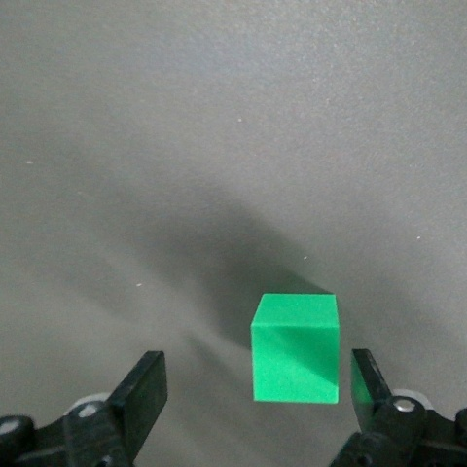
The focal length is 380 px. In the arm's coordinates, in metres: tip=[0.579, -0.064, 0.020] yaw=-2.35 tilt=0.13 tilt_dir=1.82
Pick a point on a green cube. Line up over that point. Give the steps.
Green cube: at (295, 348)
Going straight down, the gripper lands at: (259, 380)
Offset right in the picture ≈ 0.016 m
Offset up in the picture ≈ 0.022 m
Picture right, in the arm's axes = (cos(yaw), sin(yaw)) = (cos(-2.35), sin(-2.35)) = (-0.703, -0.711)
Picture up, in the arm's axes = (-sin(yaw), cos(yaw)) = (0.711, -0.703)
Move = offset right × picture right + offset up × picture up = 0.016 × (-0.703, -0.711) + 0.022 × (0.711, -0.703) = (0.004, -0.027) m
New position = tip + move = (0.579, -0.064) + (0.004, -0.027) = (0.583, -0.091) m
Length of the move = √(0.004² + (-0.027)²) = 0.027 m
Lined up to begin with (within 0.02 m)? 0.027 ≥ 0.02, so no
